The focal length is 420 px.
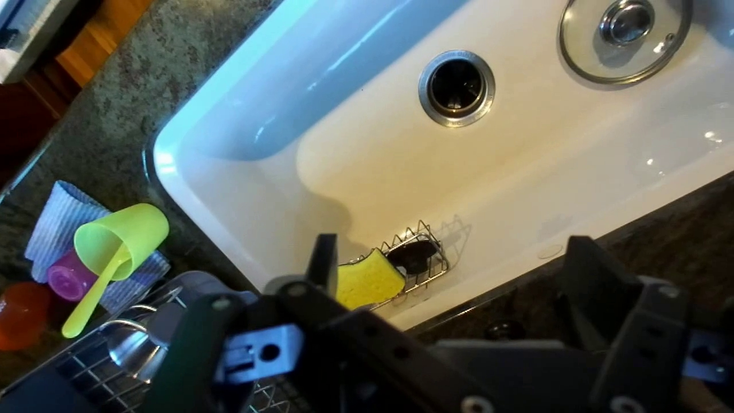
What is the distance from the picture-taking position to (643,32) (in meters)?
0.539

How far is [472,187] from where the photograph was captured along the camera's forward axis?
0.688 m

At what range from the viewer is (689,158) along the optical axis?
553 millimetres

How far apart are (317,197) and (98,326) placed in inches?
14.65

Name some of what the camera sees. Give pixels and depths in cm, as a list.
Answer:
- yellow sponge (367, 280): 60.3 cm

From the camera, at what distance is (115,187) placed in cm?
55.7

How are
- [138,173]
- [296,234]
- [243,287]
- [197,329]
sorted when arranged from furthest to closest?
1. [296,234]
2. [243,287]
3. [138,173]
4. [197,329]

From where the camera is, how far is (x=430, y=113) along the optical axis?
66.3 centimetres

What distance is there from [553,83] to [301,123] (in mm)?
389

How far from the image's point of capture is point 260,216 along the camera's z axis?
663 mm

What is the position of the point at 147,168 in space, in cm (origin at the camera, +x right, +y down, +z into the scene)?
(-28.6, -5.1, 53.9)

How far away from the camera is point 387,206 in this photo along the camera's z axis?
73.2cm

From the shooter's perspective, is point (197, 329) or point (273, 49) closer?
point (197, 329)

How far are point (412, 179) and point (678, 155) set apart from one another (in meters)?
0.369

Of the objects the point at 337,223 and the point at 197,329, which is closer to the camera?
the point at 197,329

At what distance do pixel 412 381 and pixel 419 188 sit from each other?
2.106 ft

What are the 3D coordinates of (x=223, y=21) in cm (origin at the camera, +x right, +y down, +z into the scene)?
(-15.4, -19.5, 44.0)

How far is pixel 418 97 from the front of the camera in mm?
656
